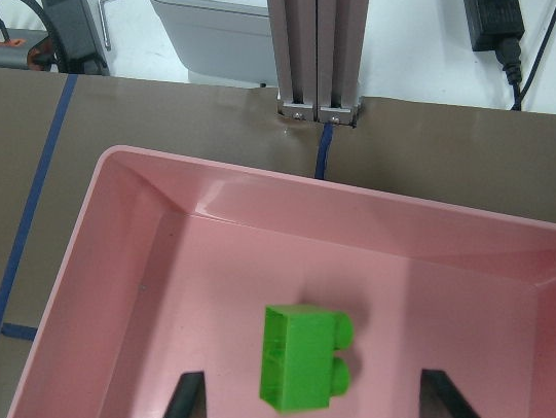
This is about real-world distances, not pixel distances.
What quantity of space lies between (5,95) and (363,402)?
426 mm

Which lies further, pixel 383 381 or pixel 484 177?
pixel 484 177

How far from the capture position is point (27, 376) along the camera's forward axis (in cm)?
27.3

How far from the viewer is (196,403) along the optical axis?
0.139m

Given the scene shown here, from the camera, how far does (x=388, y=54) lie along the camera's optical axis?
1.704ft

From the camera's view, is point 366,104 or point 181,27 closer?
point 366,104

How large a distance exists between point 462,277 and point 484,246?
56mm

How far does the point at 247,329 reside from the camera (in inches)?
14.48

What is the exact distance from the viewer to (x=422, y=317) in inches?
14.16

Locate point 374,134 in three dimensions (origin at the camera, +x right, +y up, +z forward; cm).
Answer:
(8.3, 6.4, 41.1)

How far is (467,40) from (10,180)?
0.481 m

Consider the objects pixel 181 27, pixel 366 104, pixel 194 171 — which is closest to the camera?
pixel 194 171

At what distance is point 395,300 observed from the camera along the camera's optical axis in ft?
1.199

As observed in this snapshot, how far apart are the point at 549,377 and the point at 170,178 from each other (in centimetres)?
29.2

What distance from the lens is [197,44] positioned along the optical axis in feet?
1.566

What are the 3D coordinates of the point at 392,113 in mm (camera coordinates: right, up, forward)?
(99, 83, 415)

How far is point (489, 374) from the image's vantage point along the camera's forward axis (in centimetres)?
34.3

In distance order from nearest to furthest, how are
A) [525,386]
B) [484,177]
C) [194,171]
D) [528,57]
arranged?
1. [194,171]
2. [525,386]
3. [484,177]
4. [528,57]

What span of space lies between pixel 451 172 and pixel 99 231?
0.278m

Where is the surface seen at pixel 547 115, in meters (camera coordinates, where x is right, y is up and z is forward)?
(0.229, 0.079, 0.403)

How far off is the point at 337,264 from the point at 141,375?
0.573 feet

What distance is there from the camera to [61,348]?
11.85 inches

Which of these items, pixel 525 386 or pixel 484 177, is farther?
pixel 484 177
